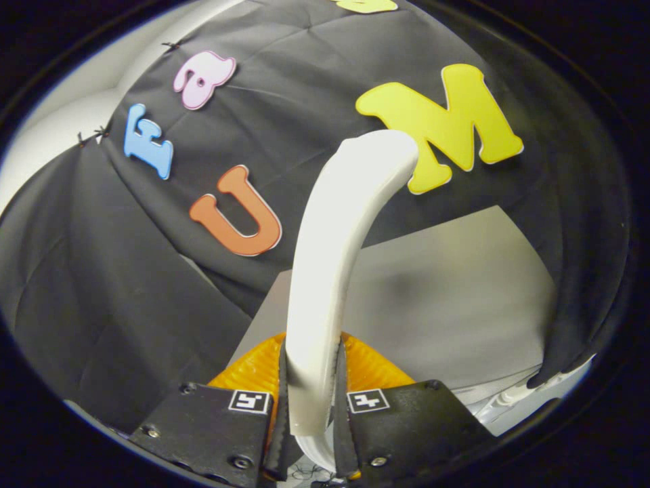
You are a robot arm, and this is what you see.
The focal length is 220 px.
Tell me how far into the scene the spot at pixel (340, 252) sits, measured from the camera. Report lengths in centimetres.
approximately 10.6 centimetres

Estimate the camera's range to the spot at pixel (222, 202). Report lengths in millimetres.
approximately 599 millimetres

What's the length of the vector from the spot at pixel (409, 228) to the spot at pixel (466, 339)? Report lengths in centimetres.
approximately 38.9 centimetres

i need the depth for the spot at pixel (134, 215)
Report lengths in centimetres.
approximately 55.5 centimetres

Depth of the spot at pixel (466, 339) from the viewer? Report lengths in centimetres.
approximately 16.5 centimetres

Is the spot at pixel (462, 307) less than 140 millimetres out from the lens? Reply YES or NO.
NO

